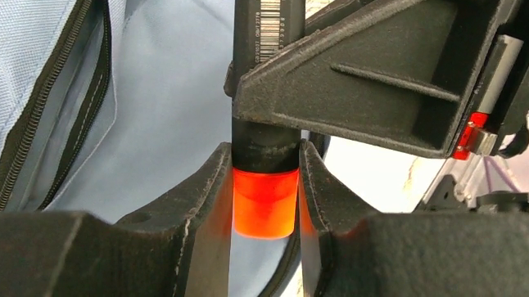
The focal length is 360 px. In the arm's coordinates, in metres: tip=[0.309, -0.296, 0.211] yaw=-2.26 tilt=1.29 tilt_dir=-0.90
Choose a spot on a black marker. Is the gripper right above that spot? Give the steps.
Black marker: pixel (269, 27)
Where the gripper would land: (267, 149)
Offset right in the image ≈ -0.023 m
Offset up in the image ≈ 0.033 m
Image right, in the arm's axes = (cos(yaw), sin(yaw)) = (cos(-2.26), sin(-2.26)) = (-0.636, -0.772)
Image up, in the arm's axes = (-sin(yaw), cos(yaw)) = (0.772, -0.636)
Move = offset right × image right + offset up × image up = -0.023 × (-0.636, -0.772) + 0.033 × (0.772, -0.636) = (0.040, -0.003) m
Goal = tip + move = (0.309, -0.296) + (0.040, -0.003) = (0.349, -0.299) m
Distance to move = √(0.040² + (-0.003)²) = 0.040 m
Lined up (within 0.02 m)? 0.040 ≥ 0.02, so no
